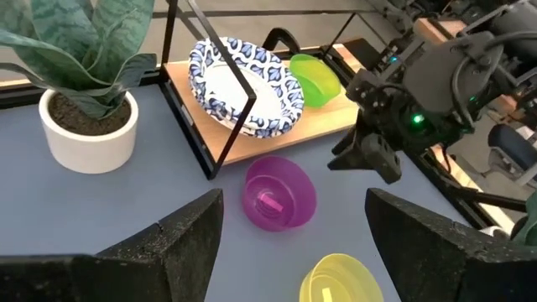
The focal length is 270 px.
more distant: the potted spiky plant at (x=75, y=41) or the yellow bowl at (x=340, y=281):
The yellow bowl
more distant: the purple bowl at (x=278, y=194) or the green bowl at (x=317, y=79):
The green bowl
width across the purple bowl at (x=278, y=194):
0.112 m
